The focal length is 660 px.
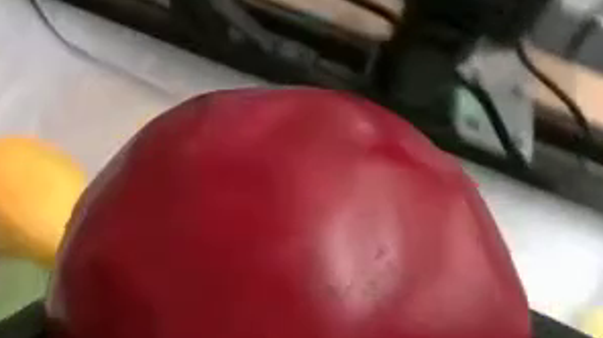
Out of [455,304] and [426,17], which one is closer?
[455,304]

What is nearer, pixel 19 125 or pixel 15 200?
pixel 15 200

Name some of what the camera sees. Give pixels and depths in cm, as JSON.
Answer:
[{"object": "red round fruit", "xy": [288, 318], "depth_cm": 7.1}]

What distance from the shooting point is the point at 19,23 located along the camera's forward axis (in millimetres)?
439

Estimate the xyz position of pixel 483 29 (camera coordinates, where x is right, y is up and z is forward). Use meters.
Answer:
(0.099, 0.077, 0.393)

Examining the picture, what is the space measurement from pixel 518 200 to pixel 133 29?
0.952 ft

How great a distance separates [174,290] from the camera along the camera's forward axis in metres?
0.073

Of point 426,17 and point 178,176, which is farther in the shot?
point 426,17

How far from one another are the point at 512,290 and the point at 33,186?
0.820 feet

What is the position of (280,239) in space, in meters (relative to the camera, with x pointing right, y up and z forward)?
(-0.003, -0.008, 0.073)

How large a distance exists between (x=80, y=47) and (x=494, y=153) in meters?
0.287

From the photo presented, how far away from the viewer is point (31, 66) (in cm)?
41.2

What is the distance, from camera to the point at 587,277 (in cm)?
43.0

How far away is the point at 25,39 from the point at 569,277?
14.95 inches

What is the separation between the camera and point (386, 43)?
45.5 centimetres

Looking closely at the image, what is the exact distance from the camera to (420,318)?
7.5 centimetres

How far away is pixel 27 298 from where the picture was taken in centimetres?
25.4

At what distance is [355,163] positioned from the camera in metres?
0.080
